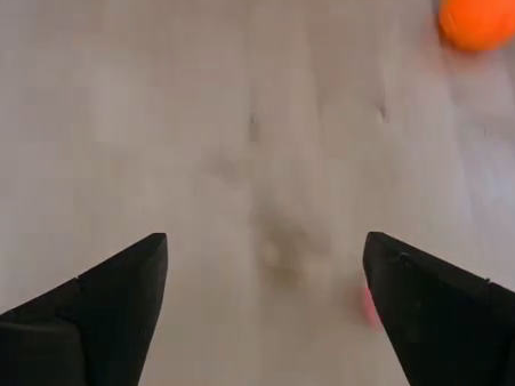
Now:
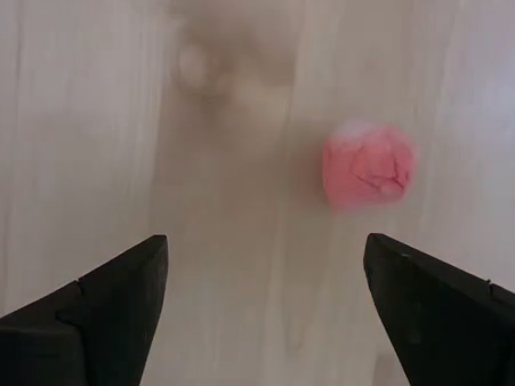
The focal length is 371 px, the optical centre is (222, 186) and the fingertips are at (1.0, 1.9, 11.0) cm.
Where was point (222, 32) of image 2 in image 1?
[283, 230]
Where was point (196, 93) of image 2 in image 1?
[276, 267]
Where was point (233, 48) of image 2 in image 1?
[292, 240]
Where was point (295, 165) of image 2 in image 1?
[342, 305]
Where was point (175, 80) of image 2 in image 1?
[263, 262]
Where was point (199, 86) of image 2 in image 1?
[276, 263]
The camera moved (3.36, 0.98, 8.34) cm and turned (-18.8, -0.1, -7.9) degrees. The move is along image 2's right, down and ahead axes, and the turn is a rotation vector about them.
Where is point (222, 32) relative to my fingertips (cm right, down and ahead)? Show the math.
Same point in image 1: (283, 230)
Lens distortion: small
Without the rotation = (283, 230) rotated by (18.8, 0.1, 7.9) degrees = (286, 116)
Parallax in y = 116 - 32 = 84 px
Pixels from centre = 116 - 186 = -70 px
Depth = (focal length * move down - pixels from centre * move ahead) / parallax = (371 * 0.98 - (-70) * 8.34) / 84 = (363.58 - (-583.8)) / 84 = 947.38 / 84 = 11.3 cm
Right of the camera = (x - centre x) * depth / focal length = (222 - 222) * 11.3 / 371 = 0.0 cm
Down from the camera = (y - centre y) * depth / focal length = (32 - 186) * 11.3 / 371 = -4.7 cm
Offset = (right, down, depth) - fingertips = (0.0, -4.7, 11.3) - (1.0, 1.9, 11.0) = (-1.0, -6.6, 0.3) cm
Would closing now pinch that exact spot? no
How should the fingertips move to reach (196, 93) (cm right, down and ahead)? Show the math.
Same point in image 1: (276, 267)
Lens distortion: small
Without the rotation = (276, 267) rotated by (18.8, 0.1, 7.9) degrees = (273, 151)
Parallax in x = 273 - 196 = 77 px
Pixels from centre = 273 - 222 = 51 px
Depth = (focal length * move right - pixels from centre * move ahead) / parallax = (371 * 3.36 - 51 * 8.34) / 77 = (1246.56 - 425.34) / 77 = 821.22 / 77 = 10.7 cm
Right of the camera = (x - centre x) * depth / focal length = (196 - 222) * 10.7 / 371 = -0.7 cm
Down from the camera = (y - centre y) * depth / focal length = (93 - 186) * 10.7 / 371 = -2.7 cm
Offset = (right, down, depth) - fingertips = (-0.7, -2.7, 10.7) - (1.0, 1.9, 11.0) = (-1.7, -4.6, -0.3) cm
Would closing now pinch that exact spot? no
